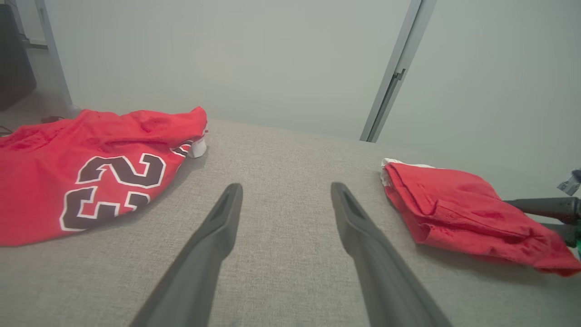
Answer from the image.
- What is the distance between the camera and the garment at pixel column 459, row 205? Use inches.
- 9.2 inches.
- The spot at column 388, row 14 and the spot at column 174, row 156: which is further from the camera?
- The spot at column 388, row 14.
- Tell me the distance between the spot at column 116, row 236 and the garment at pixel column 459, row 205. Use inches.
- 13.3 inches.
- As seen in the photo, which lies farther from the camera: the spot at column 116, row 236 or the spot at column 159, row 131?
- The spot at column 159, row 131.
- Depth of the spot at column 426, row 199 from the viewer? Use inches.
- 9.8 inches.
